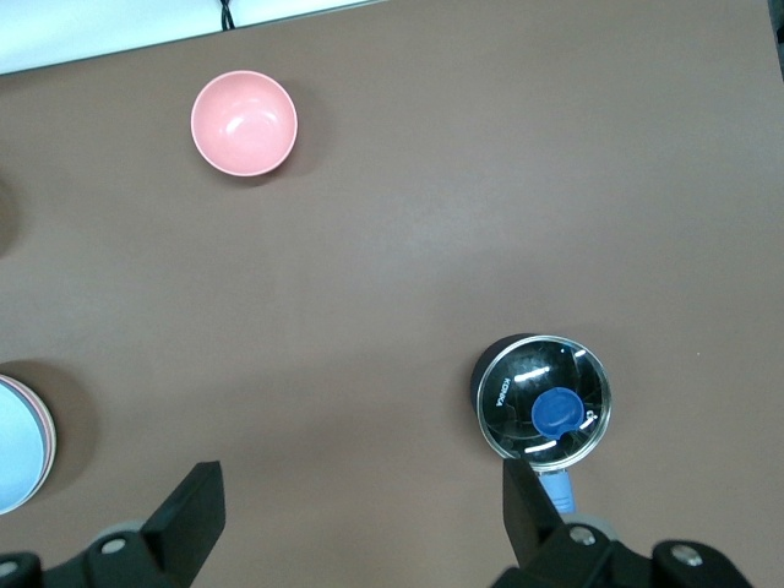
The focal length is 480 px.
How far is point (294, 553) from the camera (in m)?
0.682
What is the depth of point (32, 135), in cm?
65.5
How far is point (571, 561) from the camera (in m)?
0.096
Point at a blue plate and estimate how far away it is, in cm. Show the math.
Position in the image: (11, 447)
Edges: (23, 396), (23, 502)
Size in pixels = 502 − 396 = 106 px
Actual size ≈ 14.0 cm
Depth = focal length × actual size / size in pixels = 480 × 14.0 / 106 = 63.4 cm
